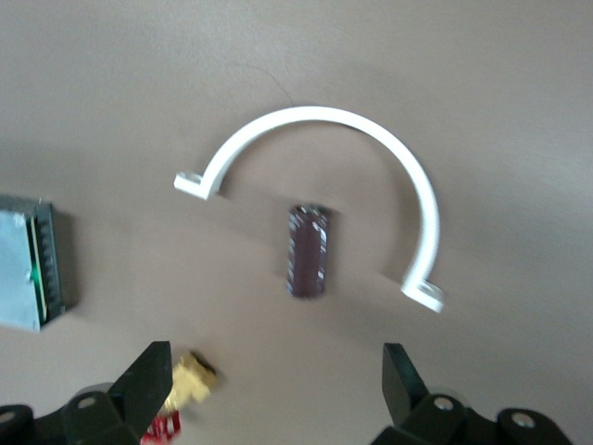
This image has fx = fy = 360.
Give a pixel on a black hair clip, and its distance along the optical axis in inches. Not in frame.
Give the pixel coordinates of a dark capacitor. (306,251)
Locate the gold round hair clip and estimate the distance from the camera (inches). Not in the image.
Find the white curved clip. Give the pixel, then the depth in inches. (378,134), 8.5 inches
